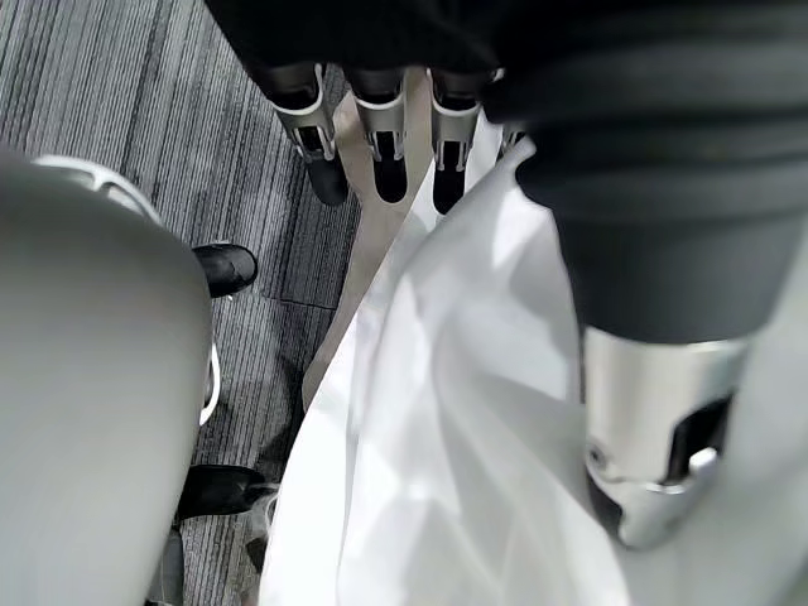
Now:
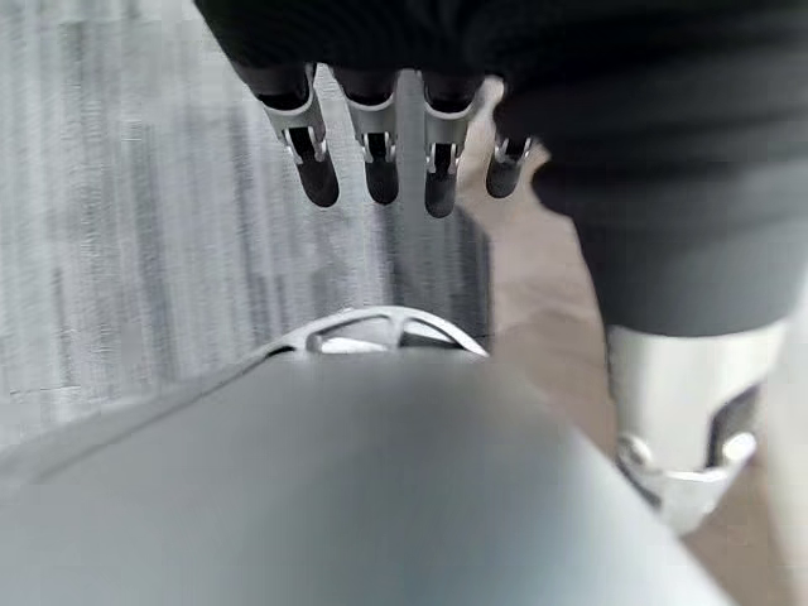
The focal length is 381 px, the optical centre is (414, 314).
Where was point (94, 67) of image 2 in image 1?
out of view
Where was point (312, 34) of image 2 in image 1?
on the gripper
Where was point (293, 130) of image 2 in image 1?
on the gripper
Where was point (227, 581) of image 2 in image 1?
out of view
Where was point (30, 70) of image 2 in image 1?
out of view
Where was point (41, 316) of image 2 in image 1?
out of view
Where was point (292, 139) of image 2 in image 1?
on the gripper
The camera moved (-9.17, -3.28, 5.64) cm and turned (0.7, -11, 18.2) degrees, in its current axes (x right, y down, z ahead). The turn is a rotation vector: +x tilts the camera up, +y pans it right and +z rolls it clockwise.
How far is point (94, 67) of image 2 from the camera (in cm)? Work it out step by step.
Same point in image 1: out of view, so can't triangulate
Estimated depth ~ 46.6 cm
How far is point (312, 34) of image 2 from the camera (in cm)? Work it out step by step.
Same point in image 1: it moves with the camera, so can't triangulate
Estimated depth ~ 6.7 cm
